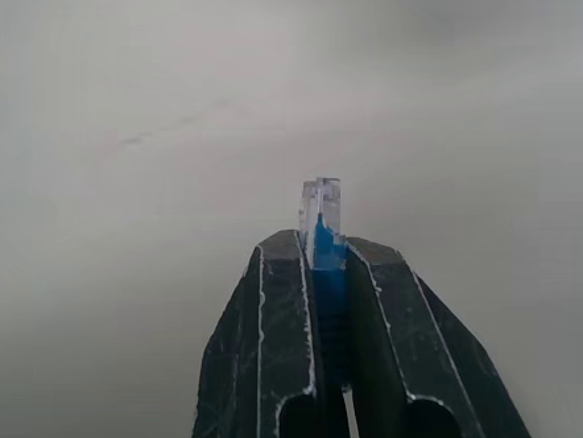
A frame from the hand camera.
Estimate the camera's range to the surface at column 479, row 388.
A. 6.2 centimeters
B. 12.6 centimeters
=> A
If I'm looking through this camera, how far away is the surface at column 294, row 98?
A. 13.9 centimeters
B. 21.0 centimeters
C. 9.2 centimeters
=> A
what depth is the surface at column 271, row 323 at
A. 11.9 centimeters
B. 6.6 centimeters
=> B
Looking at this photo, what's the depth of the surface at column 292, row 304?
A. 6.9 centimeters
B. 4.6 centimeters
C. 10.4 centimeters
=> A
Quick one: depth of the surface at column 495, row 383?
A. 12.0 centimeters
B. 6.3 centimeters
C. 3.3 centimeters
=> B
